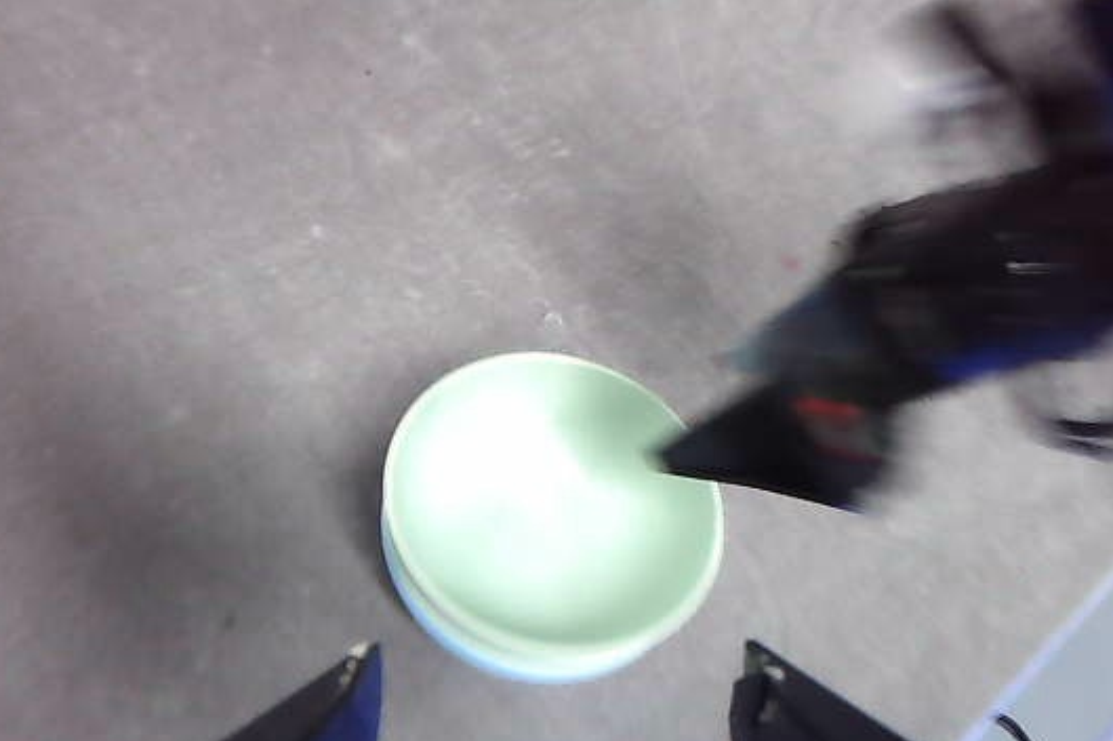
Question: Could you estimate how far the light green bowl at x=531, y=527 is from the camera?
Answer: 44.0 centimeters

